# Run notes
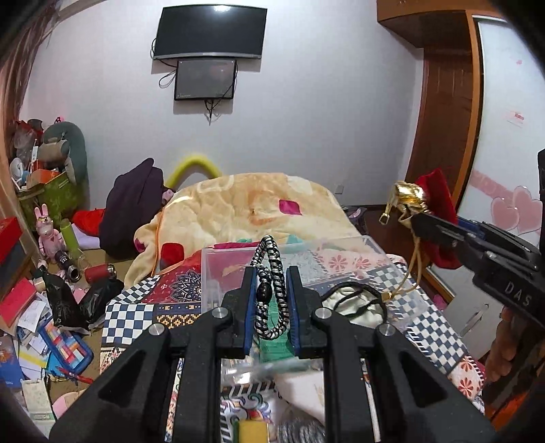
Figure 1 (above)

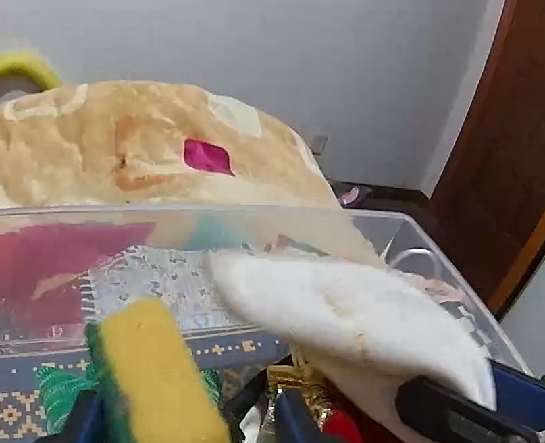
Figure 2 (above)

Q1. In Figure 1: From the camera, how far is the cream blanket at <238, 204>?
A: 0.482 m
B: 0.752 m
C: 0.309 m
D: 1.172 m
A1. B

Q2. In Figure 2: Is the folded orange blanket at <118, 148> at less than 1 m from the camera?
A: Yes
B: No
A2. A

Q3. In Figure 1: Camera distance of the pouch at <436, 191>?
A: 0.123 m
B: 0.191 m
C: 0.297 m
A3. A

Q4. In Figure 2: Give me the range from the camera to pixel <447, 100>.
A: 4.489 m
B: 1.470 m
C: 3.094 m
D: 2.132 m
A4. D

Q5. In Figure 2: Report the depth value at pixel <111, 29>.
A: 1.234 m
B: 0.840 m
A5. A

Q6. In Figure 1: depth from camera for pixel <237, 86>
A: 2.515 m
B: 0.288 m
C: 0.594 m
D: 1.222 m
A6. D

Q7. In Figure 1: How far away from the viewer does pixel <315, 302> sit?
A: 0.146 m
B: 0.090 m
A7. B

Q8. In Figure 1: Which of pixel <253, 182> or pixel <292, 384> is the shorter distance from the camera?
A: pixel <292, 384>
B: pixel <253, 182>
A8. A

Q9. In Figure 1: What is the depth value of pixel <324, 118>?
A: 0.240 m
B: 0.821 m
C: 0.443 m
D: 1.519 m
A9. D

